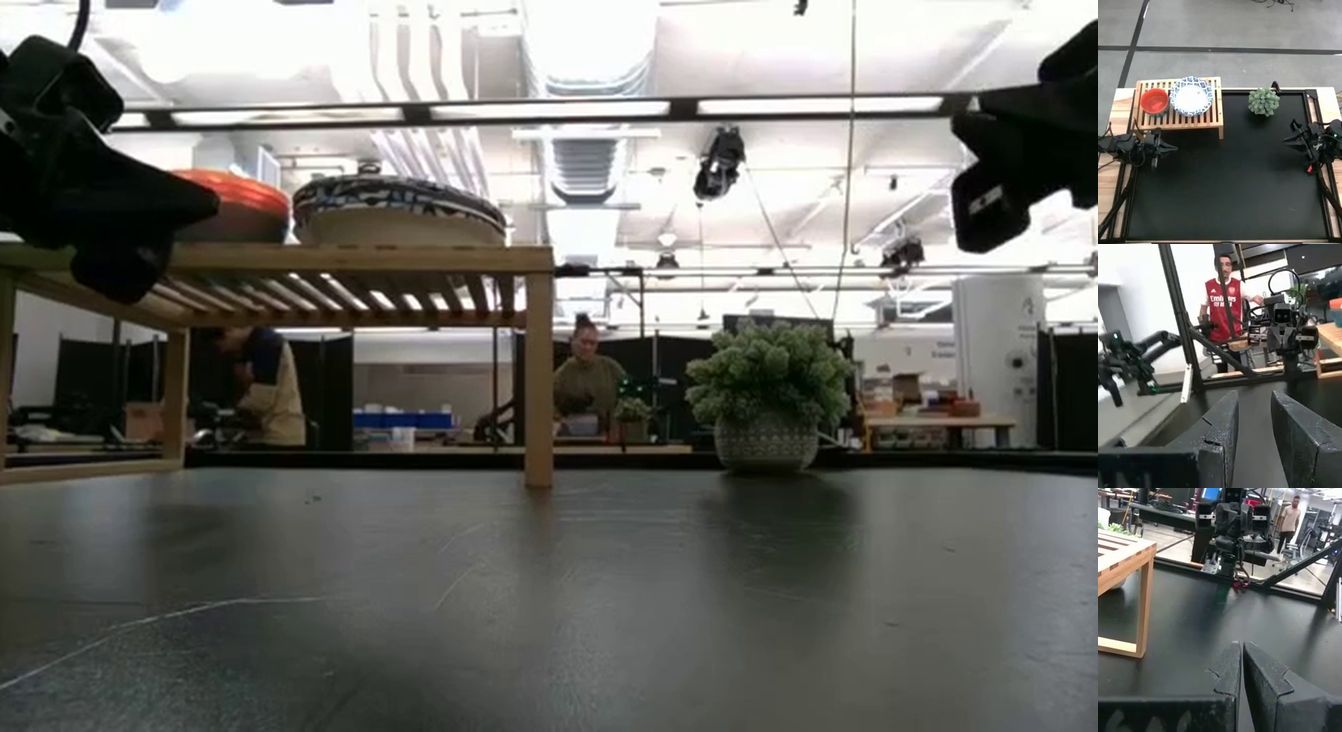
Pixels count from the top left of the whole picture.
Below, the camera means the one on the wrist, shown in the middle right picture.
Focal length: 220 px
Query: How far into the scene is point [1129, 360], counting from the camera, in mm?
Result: 906 mm.
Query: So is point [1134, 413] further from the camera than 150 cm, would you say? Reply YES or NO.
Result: YES
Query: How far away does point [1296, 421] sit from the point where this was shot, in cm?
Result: Maybe 7.1 cm.
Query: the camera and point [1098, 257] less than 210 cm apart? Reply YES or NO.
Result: NO
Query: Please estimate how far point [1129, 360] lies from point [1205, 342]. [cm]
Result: That's roughly 31.3 cm.
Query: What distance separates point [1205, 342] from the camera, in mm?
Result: About 862 mm from the camera.
